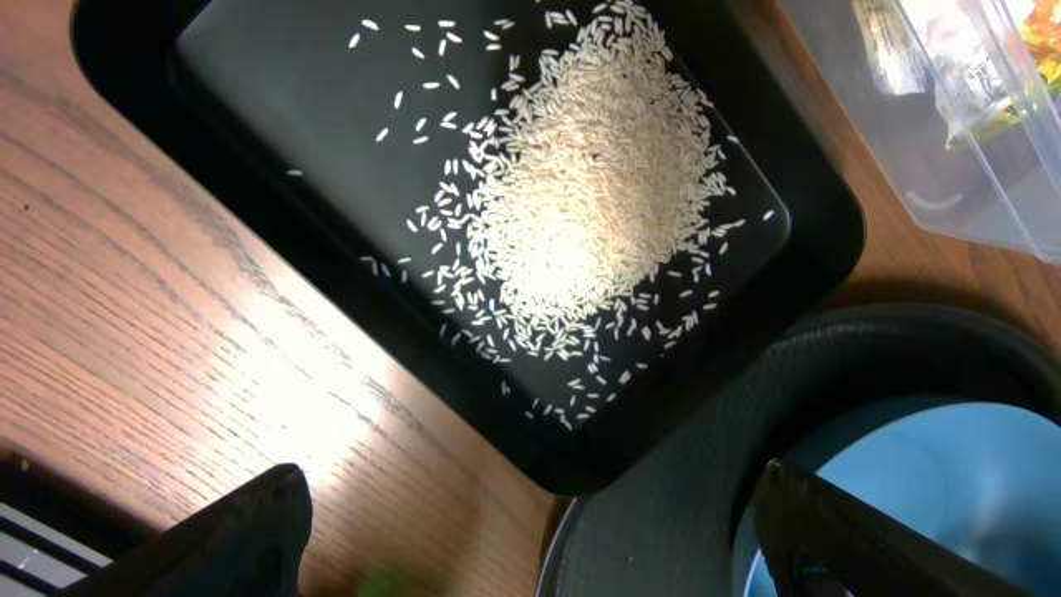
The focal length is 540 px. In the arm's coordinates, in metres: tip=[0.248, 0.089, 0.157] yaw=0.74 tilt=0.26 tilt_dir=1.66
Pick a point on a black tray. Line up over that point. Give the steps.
Black tray: at (244, 88)
Where the gripper would land: (479, 281)
Gap right in the picture ~ -0.096 m
Gap up in the picture ~ 0.085 m
Picture right, in the arm's axes = (cos(yaw), sin(yaw)) = (cos(0.74), sin(0.74)) = (0.738, 0.674)
Picture up, in the arm's axes = (-sin(yaw), cos(yaw)) = (-0.674, 0.738)
Move = gap right * picture right + gap up * picture up = -0.096 * (0.738, 0.674) + 0.085 * (-0.674, 0.738) = (-0.128, -0.002) m
New position = tip + move = (0.248, 0.089) + (-0.128, -0.002) = (0.120, 0.087) m
Length of the move = sqrt((-0.128)**2 + (-0.002)**2) = 0.128 m
Lined up to begin with (within 0.02 m)? 0.128 >= 0.02, so no
